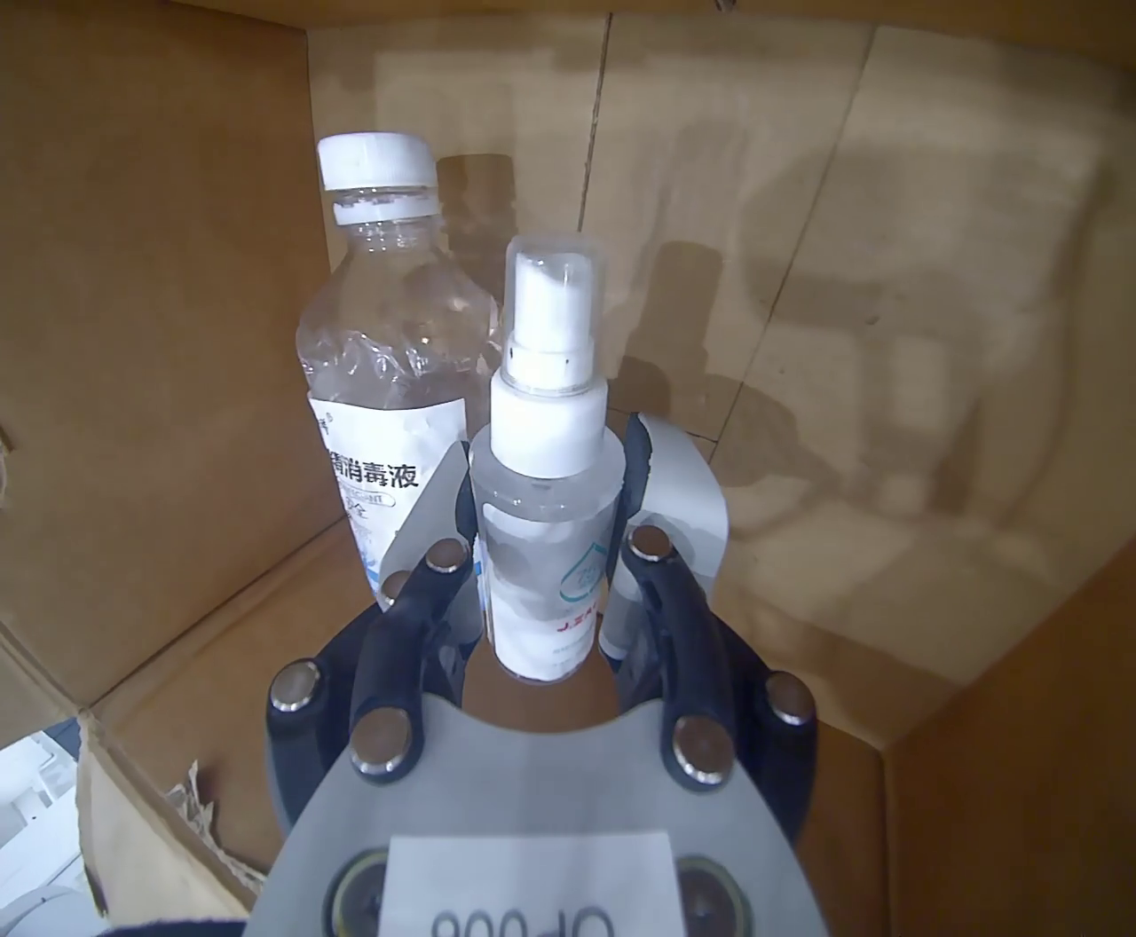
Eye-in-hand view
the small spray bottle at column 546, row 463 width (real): 4 cm
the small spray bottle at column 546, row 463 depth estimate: 9 cm
